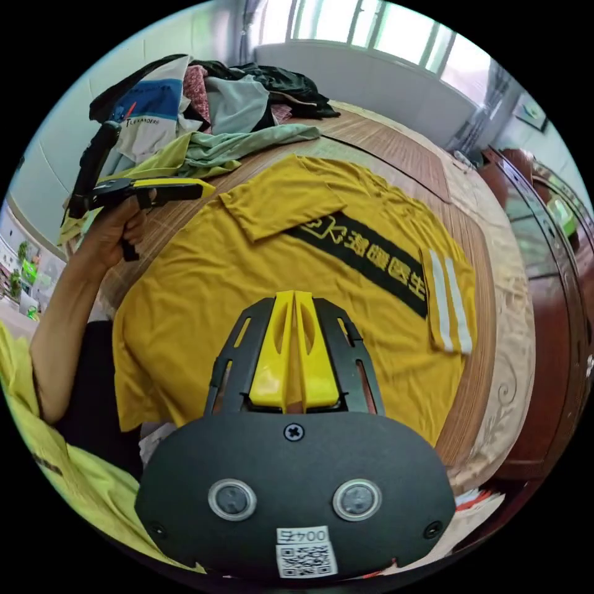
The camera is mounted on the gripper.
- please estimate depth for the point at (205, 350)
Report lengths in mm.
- Approximately 210 mm.
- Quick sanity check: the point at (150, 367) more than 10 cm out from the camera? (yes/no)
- yes
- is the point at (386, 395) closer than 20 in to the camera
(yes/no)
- yes
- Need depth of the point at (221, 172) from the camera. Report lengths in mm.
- It's about 330 mm away.
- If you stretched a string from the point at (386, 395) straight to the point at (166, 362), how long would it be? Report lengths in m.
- approx 0.327 m
